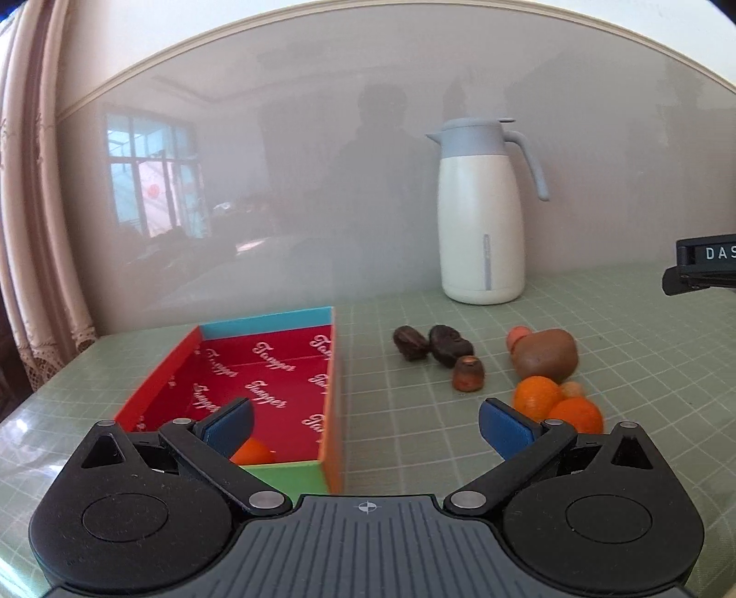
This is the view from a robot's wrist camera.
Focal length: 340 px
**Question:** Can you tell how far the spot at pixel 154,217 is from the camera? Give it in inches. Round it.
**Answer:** 21 inches.

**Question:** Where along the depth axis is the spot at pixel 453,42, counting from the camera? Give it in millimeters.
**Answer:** 439 millimeters.

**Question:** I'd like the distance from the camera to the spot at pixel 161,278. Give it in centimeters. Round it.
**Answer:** 58 centimeters.

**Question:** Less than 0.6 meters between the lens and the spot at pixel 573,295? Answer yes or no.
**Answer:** Yes.

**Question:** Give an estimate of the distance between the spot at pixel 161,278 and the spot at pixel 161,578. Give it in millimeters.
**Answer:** 672 millimeters.

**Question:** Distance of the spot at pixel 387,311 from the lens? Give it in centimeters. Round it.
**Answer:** 50 centimeters.

